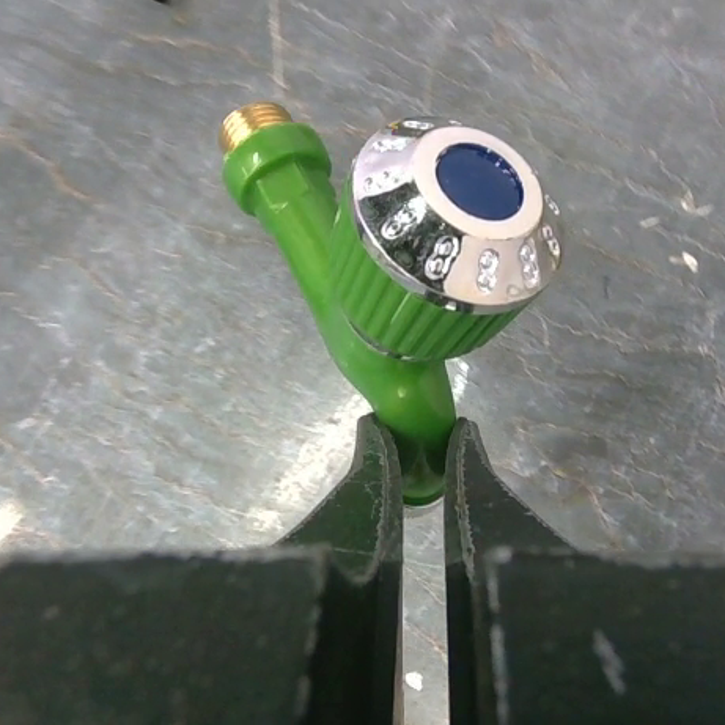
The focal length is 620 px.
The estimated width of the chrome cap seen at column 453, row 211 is 36 mm.
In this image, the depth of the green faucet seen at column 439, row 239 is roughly 91 mm.
